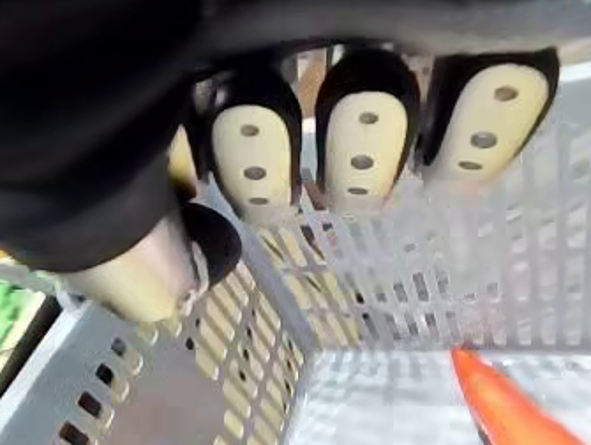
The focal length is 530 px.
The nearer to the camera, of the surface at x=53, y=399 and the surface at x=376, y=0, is the surface at x=376, y=0.
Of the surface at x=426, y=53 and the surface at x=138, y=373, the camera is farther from the surface at x=138, y=373.
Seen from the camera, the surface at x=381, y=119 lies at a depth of 0.084 metres.
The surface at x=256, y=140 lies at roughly 0.087 metres from the camera.
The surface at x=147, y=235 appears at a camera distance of 0.084 metres.
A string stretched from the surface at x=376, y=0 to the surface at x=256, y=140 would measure 0.030 metres.
